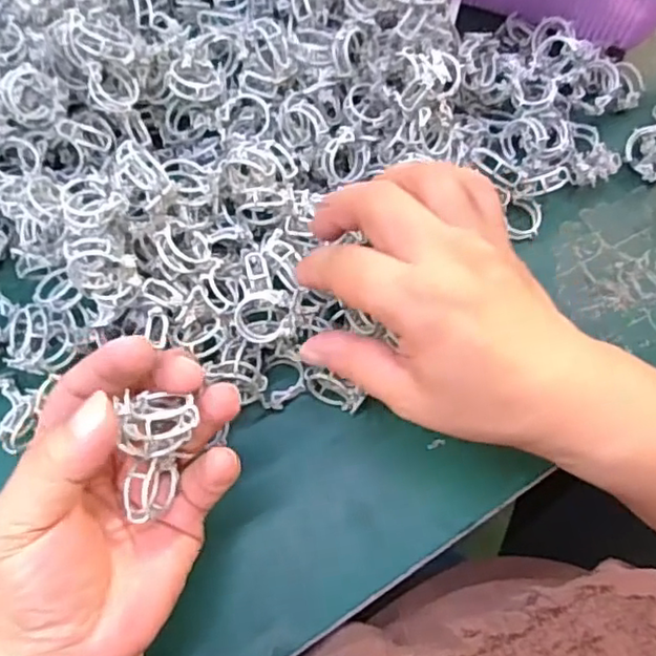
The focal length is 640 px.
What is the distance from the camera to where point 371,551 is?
0.314 meters

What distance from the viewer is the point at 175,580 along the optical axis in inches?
9.70

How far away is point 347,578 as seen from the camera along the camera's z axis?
31.0cm

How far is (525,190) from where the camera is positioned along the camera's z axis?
14.16 inches

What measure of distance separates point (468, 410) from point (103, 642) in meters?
0.153

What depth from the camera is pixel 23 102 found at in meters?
0.335

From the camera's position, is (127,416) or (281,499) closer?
(127,416)

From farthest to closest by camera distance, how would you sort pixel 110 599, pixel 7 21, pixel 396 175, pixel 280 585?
pixel 7 21 → pixel 280 585 → pixel 396 175 → pixel 110 599

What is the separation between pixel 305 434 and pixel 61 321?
0.457 ft

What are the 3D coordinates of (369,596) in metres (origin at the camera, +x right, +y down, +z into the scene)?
(0.020, 0.130, 0.308)

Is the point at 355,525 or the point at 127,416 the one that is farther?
the point at 355,525

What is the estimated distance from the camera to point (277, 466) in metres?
0.326

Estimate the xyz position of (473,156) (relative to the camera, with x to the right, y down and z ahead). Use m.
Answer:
(0.079, -0.092, 0.343)

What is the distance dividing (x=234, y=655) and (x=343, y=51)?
300 millimetres

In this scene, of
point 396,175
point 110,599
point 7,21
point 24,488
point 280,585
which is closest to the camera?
point 24,488

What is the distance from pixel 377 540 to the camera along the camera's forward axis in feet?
1.034

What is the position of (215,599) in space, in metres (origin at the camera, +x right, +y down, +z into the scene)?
(-0.053, 0.129, 0.305)

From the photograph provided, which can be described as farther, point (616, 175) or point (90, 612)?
point (616, 175)

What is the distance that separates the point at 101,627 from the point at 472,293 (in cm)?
17.6

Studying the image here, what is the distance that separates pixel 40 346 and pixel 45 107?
12.5cm

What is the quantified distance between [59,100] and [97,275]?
104 millimetres

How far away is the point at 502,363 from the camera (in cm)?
22.8

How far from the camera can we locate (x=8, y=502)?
8.18 inches
